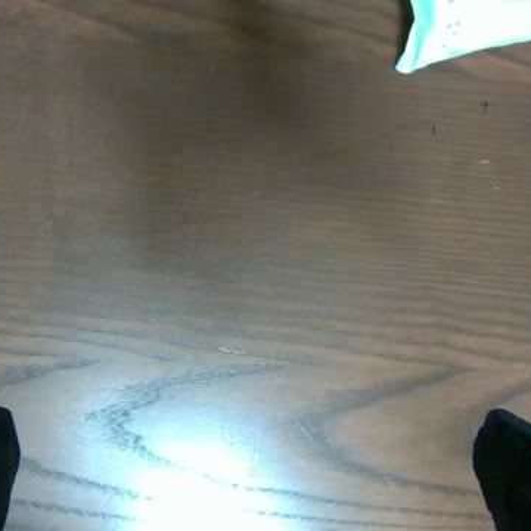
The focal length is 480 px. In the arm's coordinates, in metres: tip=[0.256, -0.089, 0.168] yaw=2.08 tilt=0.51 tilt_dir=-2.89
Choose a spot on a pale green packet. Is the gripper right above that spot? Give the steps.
Pale green packet: pixel (459, 27)
Going straight down, the gripper lands at: (198, 336)
Offset right in the picture ~ 0.154 m
Offset up in the picture ~ 0.188 m
Picture right, in the arm's axes = (cos(yaw), sin(yaw)) = (cos(2.08), sin(2.08)) = (-0.487, 0.873)
Picture up, in the arm's axes = (-sin(yaw), cos(yaw)) = (-0.873, -0.487)
Move = offset right * picture right + offset up * picture up = 0.154 * (-0.487, 0.873) + 0.188 * (-0.873, -0.487) = (-0.239, 0.043) m
New position = tip + move = (0.256, -0.089) + (-0.239, 0.043) = (0.017, -0.046) m
Length of the move = sqrt((-0.239)**2 + 0.043**2) = 0.243 m
Lined up (within 0.02 m)? 0.243 >= 0.02, so no
